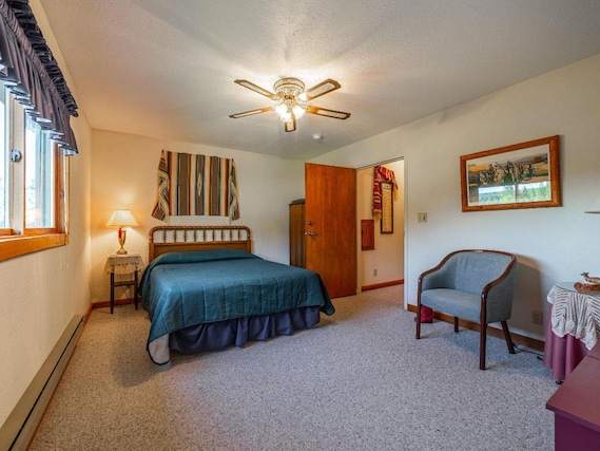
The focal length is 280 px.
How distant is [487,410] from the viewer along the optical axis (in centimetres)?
168

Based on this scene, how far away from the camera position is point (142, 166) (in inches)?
157

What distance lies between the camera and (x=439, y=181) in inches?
131

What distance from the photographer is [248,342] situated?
2.61 metres

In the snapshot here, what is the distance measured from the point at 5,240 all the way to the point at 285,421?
1638 mm

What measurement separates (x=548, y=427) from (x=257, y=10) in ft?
9.52

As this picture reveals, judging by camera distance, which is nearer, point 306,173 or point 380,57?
point 380,57

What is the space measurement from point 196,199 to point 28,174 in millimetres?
2651

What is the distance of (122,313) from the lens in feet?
11.3

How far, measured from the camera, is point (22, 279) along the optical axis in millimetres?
1409

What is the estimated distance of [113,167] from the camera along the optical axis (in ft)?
12.4

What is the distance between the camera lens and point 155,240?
13.3ft

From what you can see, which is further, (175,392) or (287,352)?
(287,352)

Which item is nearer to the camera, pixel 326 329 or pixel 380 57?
pixel 380 57

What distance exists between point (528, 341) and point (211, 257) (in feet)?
11.9

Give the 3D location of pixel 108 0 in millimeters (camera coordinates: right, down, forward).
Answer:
(-1130, -1320, 1608)

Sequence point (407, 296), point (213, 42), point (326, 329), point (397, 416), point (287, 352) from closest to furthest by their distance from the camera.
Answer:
point (397, 416), point (213, 42), point (287, 352), point (326, 329), point (407, 296)

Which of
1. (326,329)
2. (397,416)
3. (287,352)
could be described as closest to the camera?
(397,416)

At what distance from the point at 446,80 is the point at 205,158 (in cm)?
344

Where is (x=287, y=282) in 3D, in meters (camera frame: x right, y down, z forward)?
(-0.13, 0.57, 2.78)

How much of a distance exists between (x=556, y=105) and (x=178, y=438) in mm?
3676

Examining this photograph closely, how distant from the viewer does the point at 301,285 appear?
2.87 m

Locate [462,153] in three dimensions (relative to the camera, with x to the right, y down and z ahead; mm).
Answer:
(1777, -786, 3085)
